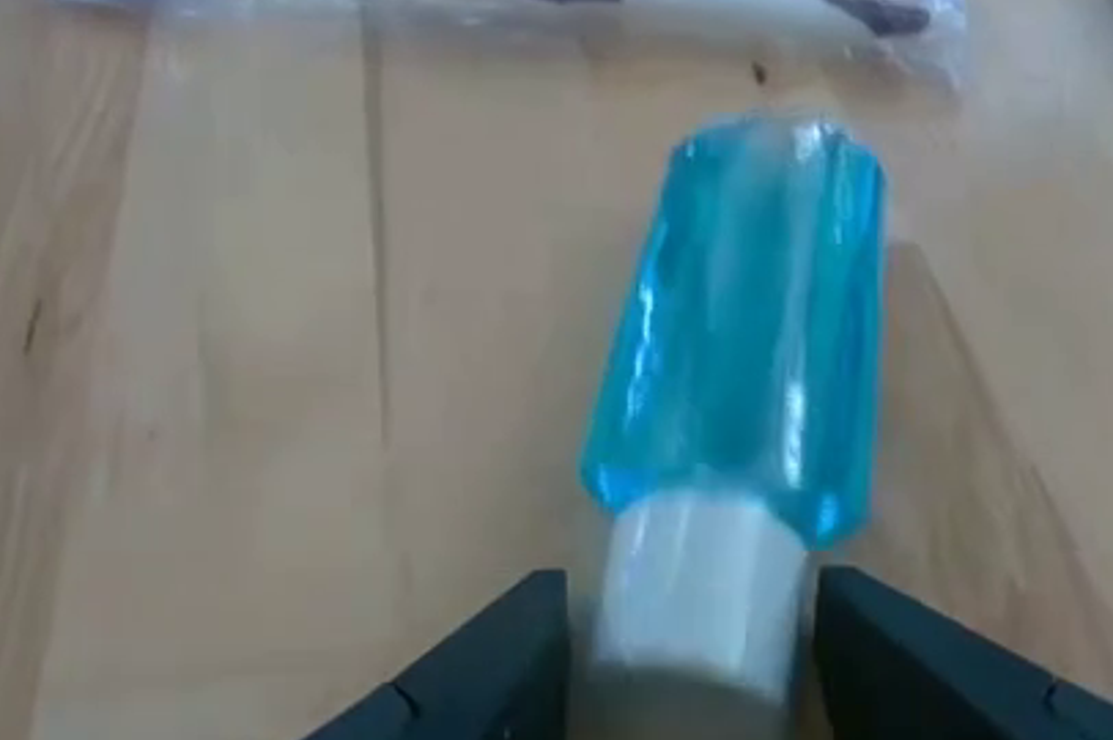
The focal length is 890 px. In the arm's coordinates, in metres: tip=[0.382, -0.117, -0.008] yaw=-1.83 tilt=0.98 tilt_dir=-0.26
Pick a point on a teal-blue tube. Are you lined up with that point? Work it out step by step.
Teal-blue tube: at (738, 322)
Where the gripper would land, going straight down: (701, 593)
Gap right in the image ≈ 0.005 m
Gap up in the image ≈ 0.027 m
Image right, in the arm's axes = (cos(yaw), sin(yaw)) = (cos(-1.83), sin(-1.83)) = (-0.256, -0.967)
Image up, in the arm's axes = (-sin(yaw), cos(yaw)) = (0.967, -0.256)
Move = gap right × image right + gap up × image up = 0.005 × (-0.256, -0.967) + 0.027 × (0.967, -0.256) = (0.025, -0.012) m
Goal = tip + move = (0.382, -0.117) + (0.025, -0.012) = (0.407, -0.129) m
Distance to move = √(0.025² + (-0.012)²) = 0.028 m
Lined up (within 0.02 m)? 0.028 ≥ 0.02, so no
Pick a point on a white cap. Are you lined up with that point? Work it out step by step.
White cap: at (694, 582)
Where the gripper would land, going straight down: (701, 593)
Gap right in the image ≈ -0.002 m
Gap up in the image ≈ -0.007 m
Image right, in the arm's axes = (cos(yaw), sin(yaw)) = (cos(-1.83), sin(-1.83)) = (-0.256, -0.967)
Image up, in the arm's axes = (-sin(yaw), cos(yaw)) = (0.967, -0.256)
Move = gap right × image right + gap up × image up = -0.002 × (-0.256, -0.967) + (-0.007) × (0.967, -0.256) = (-0.006, 0.004) m
Goal = tip + move = (0.382, -0.117) + (-0.006, 0.004) = (0.376, -0.113) m
Distance to move = √((-0.006)² + 0.004²) = 0.007 m
Lined up (within 0.02 m)? 0.007 < 0.02, so yes
